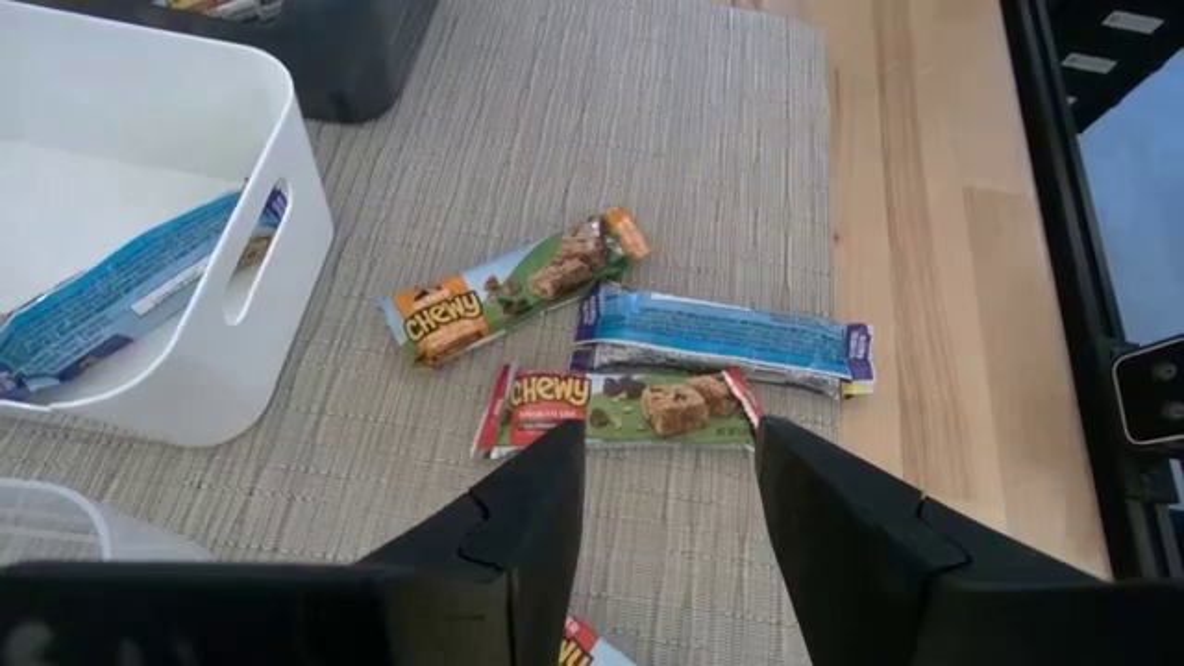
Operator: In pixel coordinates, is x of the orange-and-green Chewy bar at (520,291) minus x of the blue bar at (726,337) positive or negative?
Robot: negative
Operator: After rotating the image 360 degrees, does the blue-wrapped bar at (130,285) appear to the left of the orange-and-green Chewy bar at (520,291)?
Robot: yes
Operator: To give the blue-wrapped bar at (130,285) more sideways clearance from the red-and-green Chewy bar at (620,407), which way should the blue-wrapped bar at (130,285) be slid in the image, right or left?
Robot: left
